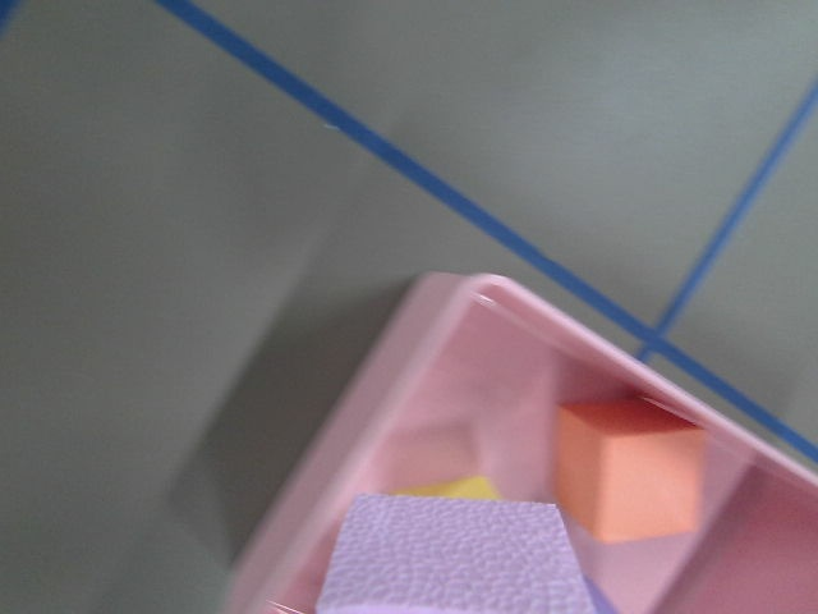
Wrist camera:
To have a horizontal scan of the image reach the purple block at x=413, y=555 only after the orange block at x=629, y=457, should it begin at the right or left edge?
Right
If the photo were flipped horizontally, which side would the orange block at x=629, y=457 be on, right or left?
Left
If the camera's view of one object were obstructed by the other after lining them up, which would be getting obstructed, the purple block at x=413, y=555 or the orange block at x=629, y=457?
The orange block
In a depth map from this camera where larger values mean farther, would the yellow block at x=476, y=486 have a larger value than the purple block at x=413, y=555?
Yes
